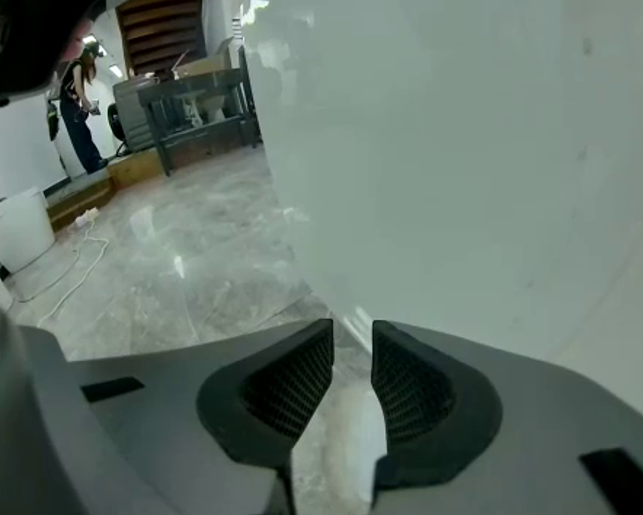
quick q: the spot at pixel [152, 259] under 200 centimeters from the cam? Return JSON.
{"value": true}
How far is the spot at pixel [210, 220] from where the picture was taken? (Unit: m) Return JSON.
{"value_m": 0.904}
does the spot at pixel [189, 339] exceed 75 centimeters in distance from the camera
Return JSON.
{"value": false}
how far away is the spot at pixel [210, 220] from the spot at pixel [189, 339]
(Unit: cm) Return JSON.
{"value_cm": 59.1}
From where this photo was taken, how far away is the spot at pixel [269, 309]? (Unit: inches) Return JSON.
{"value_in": 19.3}
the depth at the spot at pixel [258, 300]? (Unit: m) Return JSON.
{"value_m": 0.515}
